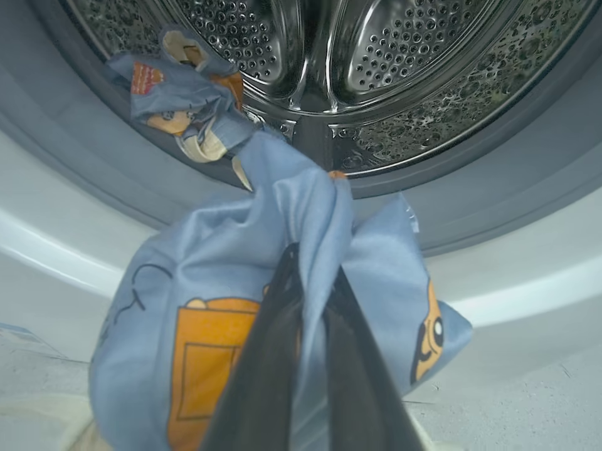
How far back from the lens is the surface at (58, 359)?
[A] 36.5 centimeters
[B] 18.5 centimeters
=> [A]
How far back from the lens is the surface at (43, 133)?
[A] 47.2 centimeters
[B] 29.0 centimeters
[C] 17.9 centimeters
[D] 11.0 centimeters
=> [C]
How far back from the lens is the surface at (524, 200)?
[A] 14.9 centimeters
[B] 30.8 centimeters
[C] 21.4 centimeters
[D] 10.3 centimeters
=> [A]
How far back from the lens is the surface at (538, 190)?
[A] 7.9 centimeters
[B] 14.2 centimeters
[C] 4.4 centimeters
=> [B]
